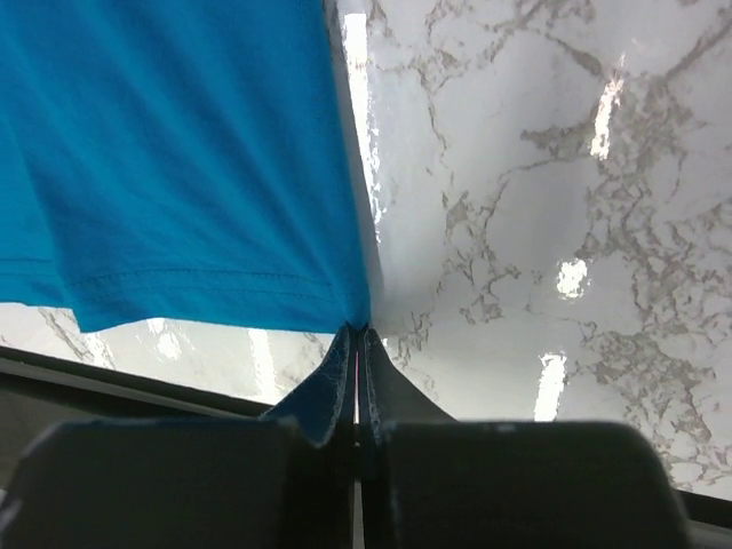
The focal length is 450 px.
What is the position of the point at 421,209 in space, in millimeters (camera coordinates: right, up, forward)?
(16, 18, 126)

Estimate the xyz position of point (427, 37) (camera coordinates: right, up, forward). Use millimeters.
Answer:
(15, 56, 105)

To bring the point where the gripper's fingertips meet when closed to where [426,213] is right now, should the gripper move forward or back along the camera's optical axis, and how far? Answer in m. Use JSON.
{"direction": "back", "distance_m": 0.023}

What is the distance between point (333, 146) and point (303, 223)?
0.025 m

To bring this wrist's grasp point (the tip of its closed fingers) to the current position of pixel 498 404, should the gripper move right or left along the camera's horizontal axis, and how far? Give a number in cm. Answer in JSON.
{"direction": "right", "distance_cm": 4.8}

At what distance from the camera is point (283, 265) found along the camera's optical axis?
0.146m

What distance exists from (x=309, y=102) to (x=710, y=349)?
0.414ft

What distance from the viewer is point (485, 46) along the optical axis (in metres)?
0.102

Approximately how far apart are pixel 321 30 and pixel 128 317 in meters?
0.131

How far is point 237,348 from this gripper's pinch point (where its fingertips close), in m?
0.059

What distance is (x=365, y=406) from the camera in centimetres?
8.5

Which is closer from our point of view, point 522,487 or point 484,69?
point 522,487

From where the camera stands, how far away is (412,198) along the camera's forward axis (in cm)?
12.6

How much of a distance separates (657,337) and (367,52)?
109 mm

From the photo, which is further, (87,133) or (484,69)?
(87,133)

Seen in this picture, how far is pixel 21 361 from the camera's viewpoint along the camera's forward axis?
247mm

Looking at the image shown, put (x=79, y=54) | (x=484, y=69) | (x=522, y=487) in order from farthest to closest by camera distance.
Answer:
1. (x=79, y=54)
2. (x=484, y=69)
3. (x=522, y=487)

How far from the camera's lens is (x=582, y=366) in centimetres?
13.4

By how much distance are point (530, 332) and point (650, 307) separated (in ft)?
0.105

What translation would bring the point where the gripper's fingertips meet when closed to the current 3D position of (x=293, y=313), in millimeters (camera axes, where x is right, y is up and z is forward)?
(-22, 7, 6)

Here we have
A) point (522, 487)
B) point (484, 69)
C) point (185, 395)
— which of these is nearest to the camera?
point (522, 487)

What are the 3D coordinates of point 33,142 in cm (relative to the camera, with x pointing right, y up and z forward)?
(-11.1, 4.5, 14.9)

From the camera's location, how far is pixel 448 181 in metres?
0.120

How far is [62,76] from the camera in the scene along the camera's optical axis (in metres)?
0.134

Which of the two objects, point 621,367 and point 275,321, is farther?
point 275,321

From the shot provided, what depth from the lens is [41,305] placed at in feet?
0.647

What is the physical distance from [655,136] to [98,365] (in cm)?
24.4
